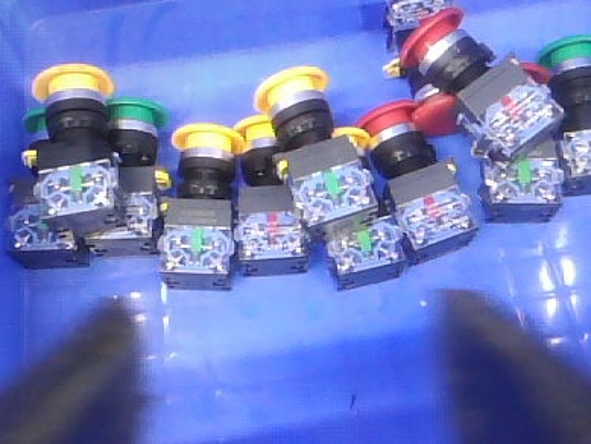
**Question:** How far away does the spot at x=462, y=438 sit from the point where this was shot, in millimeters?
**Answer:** 122 millimeters

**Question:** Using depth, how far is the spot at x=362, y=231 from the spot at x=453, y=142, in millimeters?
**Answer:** 83 millimeters

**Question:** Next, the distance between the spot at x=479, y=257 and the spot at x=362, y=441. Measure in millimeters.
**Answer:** 106 millimeters

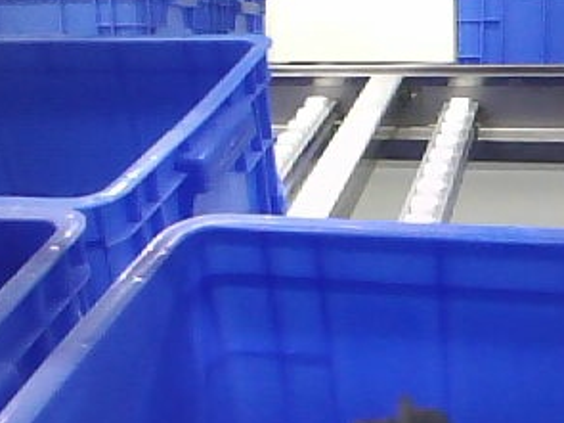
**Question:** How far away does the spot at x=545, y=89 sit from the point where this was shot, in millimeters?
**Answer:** 989 millimeters

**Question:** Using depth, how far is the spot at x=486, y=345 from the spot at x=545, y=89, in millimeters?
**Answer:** 591 millimeters

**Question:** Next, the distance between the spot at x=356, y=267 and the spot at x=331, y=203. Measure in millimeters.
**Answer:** 347 millimeters

